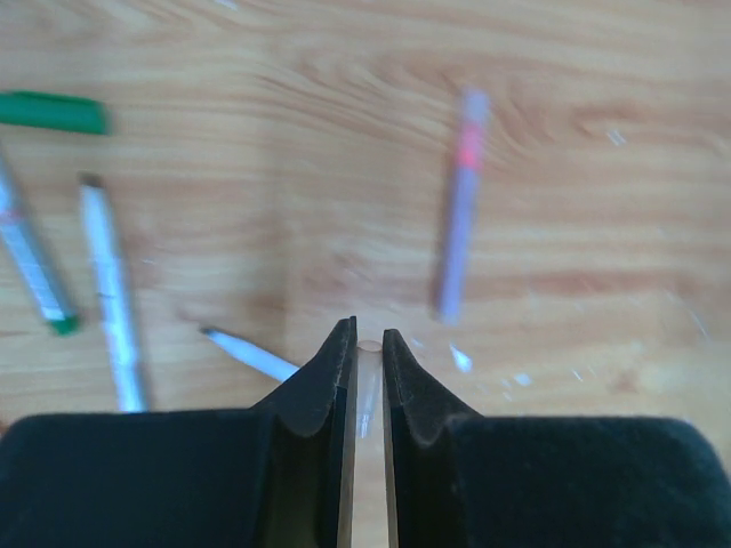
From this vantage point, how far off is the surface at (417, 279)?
0.231 metres or so.

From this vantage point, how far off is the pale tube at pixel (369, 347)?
0.225 metres or so.

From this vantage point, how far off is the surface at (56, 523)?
0.030 metres or so.

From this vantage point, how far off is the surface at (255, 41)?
0.201 metres or so.

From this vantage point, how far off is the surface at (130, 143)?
0.190 metres or so.

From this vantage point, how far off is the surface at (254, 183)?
0.205 metres or so.

